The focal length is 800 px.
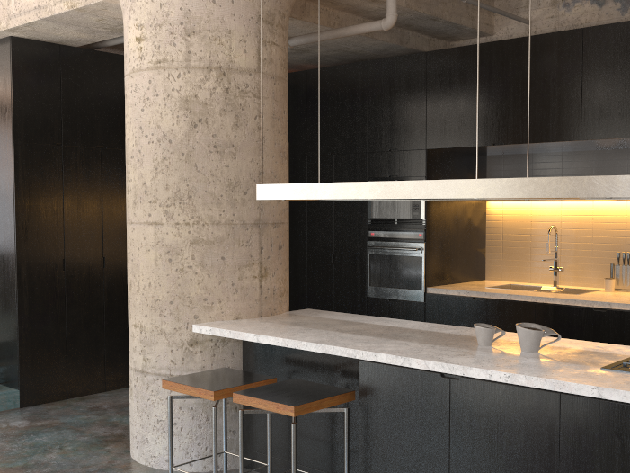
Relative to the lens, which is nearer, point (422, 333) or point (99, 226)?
point (422, 333)

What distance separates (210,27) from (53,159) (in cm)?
256

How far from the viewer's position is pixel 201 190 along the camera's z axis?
4960 mm

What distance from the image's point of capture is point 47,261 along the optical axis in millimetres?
6844

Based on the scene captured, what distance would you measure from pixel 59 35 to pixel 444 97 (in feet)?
10.4

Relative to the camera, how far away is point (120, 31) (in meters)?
6.38

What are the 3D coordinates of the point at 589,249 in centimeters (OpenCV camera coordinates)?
(246, 12, 700)

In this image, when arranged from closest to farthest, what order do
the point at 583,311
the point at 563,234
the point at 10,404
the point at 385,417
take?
1. the point at 385,417
2. the point at 583,311
3. the point at 10,404
4. the point at 563,234

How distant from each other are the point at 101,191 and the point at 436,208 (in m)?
2.98

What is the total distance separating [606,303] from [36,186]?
4668mm

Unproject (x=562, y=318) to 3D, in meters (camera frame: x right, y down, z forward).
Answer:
(1.93, 0.64, 6.11)

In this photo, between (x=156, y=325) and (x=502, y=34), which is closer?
(x=156, y=325)

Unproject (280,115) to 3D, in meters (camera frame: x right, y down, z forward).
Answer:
(-0.22, -0.79, 5.27)

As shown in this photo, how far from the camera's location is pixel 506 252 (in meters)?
7.59

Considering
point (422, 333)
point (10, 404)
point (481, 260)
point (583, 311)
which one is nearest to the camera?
point (422, 333)

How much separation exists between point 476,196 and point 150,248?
226 cm

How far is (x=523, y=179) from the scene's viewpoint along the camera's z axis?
3.53m

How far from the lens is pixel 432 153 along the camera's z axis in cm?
706

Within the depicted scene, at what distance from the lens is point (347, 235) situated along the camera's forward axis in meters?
7.65

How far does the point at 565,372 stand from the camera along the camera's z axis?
3.34 metres

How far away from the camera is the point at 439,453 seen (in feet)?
11.9

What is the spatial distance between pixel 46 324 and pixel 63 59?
2.23 m

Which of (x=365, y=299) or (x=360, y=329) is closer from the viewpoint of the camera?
(x=360, y=329)
